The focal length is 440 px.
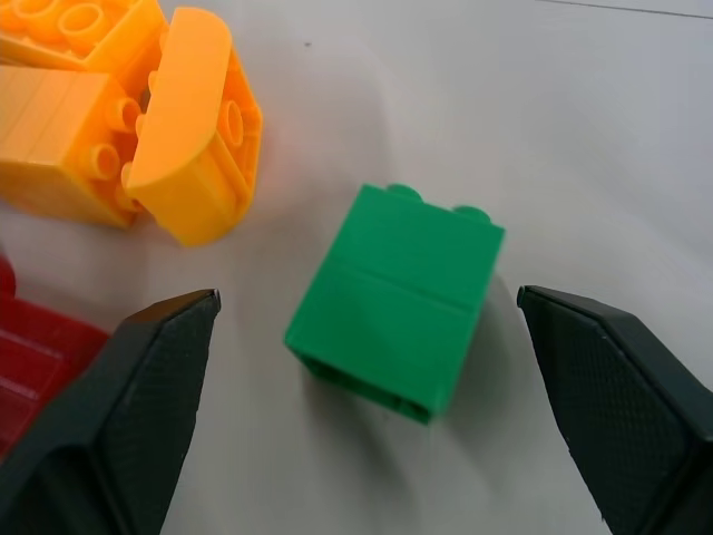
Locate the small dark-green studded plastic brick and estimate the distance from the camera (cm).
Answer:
[394,302], 8.5 cm

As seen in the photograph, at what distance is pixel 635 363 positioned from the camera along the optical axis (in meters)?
0.06

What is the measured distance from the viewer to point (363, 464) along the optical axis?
92mm

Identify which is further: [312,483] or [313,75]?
[313,75]

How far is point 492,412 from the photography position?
0.09m

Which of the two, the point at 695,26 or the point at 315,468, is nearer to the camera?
the point at 315,468

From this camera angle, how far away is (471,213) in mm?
100

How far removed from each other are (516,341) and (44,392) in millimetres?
99

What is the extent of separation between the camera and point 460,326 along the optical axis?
82mm

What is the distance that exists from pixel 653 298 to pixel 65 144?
0.462ft

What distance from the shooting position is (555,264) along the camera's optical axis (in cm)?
10.9

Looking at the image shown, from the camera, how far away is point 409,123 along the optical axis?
13.4cm

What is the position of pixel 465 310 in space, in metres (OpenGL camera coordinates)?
(0.022, -0.008, -0.084)

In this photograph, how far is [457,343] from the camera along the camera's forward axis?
81mm

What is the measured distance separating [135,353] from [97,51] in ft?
0.27

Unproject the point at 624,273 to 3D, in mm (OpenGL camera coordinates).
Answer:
(68, -2, -108)

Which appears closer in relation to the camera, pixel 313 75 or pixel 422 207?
pixel 422 207

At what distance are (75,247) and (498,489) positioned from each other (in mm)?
121
